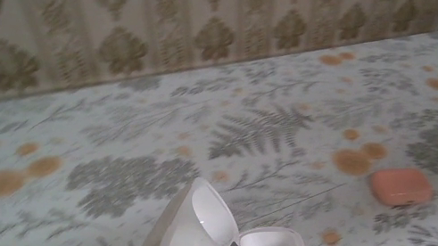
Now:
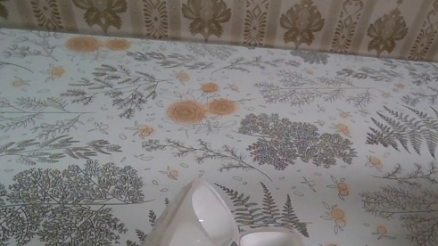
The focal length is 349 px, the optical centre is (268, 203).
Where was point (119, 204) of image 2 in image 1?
out of view
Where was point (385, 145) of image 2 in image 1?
[230, 155]
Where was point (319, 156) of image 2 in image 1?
[161, 188]
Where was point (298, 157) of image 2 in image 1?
[138, 196]
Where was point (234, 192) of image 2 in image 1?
out of view
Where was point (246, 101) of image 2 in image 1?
[73, 152]
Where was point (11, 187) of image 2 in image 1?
out of view
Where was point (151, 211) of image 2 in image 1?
out of view
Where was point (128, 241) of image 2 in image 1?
out of view
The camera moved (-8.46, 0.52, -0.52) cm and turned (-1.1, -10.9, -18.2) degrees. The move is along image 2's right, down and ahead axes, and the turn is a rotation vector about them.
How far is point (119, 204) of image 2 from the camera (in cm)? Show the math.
Match in image 1: out of view, so can't triangulate
Depth by eye ~ 29.4 cm
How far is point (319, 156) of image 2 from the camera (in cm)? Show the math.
Match in image 1: (161, 188)
Lens distortion: small
Corrected for the turn = (161, 188) rotated by (1.1, 10.9, 18.2) degrees = (240, 161)
Shift in x = 240 - 319 = -79 px
Pixels from centre = 240 - 268 = -28 px
Depth = (focal length * move right - pixels from centre * move ahead) / shift = (349 * (-8.46) - (-28) * (-0.52)) / (-79) = (-2952.54 - 14.56) / (-79) = -2967.1 / (-79) = 37.6 cm
